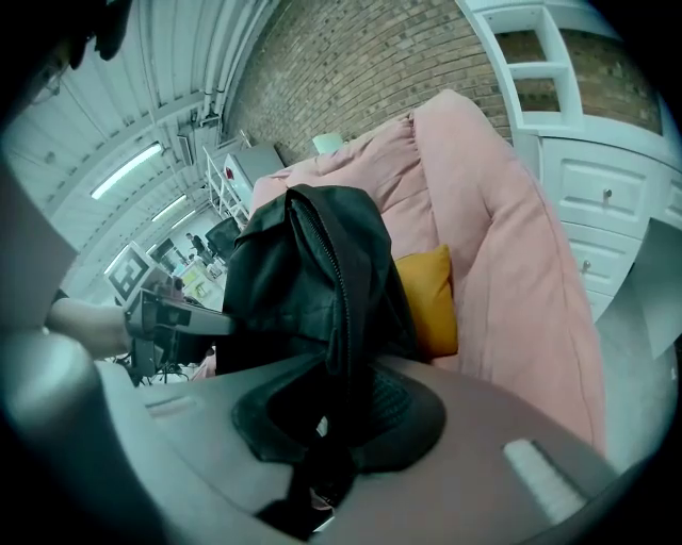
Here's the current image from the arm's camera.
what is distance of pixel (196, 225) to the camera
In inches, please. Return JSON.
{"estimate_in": 147.6}
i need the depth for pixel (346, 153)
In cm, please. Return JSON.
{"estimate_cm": 33.2}
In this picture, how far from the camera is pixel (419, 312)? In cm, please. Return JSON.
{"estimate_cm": 23.3}
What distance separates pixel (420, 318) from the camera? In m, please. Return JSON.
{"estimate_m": 0.233}
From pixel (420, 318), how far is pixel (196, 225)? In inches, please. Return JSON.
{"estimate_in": 230.4}
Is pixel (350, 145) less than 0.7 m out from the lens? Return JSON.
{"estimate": true}
